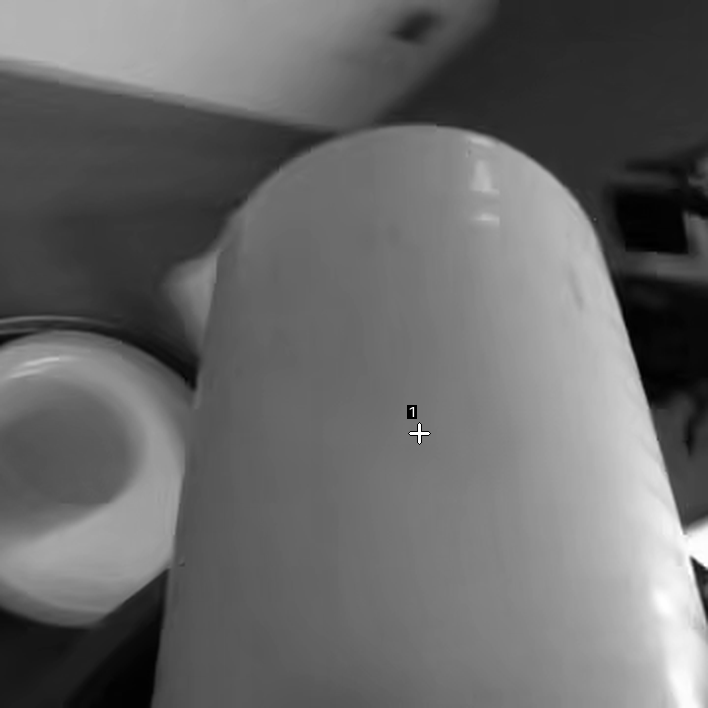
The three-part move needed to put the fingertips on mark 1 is 0.0 in left, 1.3 in up and 0.5 in back.
